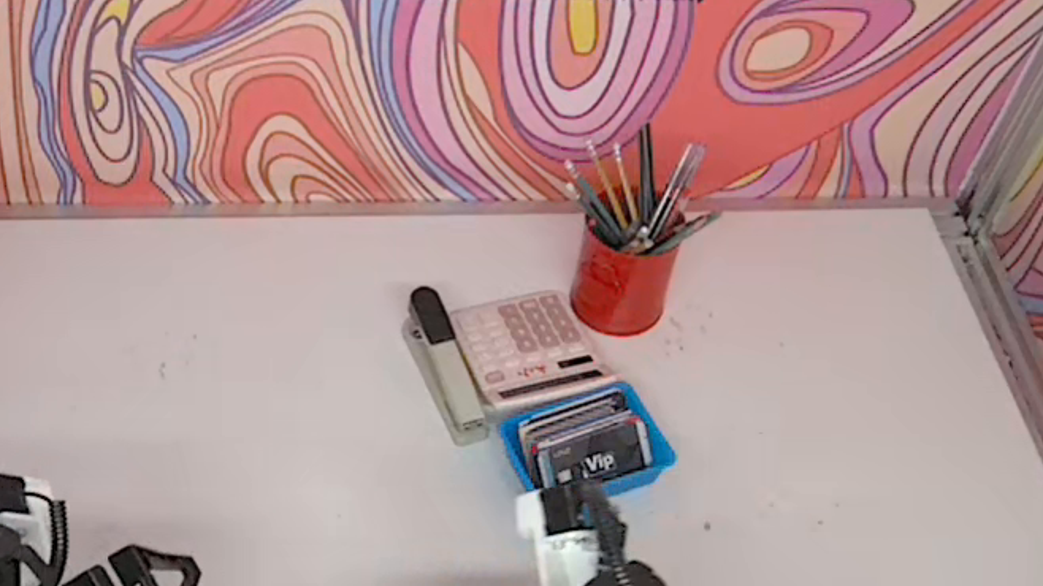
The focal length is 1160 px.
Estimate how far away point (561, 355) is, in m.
1.09
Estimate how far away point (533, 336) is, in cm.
111.3
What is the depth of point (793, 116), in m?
1.21
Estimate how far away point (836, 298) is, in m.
1.18
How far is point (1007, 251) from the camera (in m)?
1.26
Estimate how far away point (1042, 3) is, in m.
1.11
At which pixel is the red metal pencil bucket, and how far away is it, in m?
(611, 285), 1.076 m
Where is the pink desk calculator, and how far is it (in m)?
(539, 347), 1.101 m
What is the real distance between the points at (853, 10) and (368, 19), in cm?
46.6
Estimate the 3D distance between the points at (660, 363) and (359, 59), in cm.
42.0
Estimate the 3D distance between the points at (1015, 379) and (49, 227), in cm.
100.3
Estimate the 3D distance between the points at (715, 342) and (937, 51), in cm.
36.4
